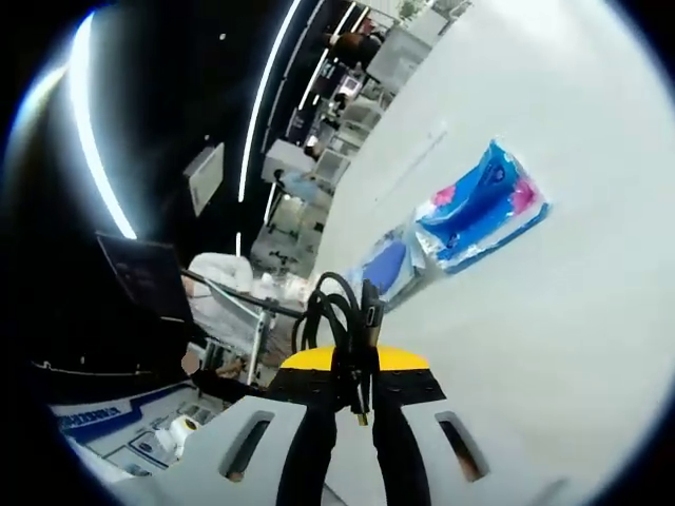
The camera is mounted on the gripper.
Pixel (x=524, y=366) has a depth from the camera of 10.1cm.
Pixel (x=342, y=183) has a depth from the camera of 111.4cm.
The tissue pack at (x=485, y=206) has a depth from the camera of 18.3cm.
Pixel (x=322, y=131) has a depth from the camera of 326.8cm.
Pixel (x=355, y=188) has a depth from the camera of 77.3cm.
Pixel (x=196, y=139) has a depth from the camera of 247.2cm.
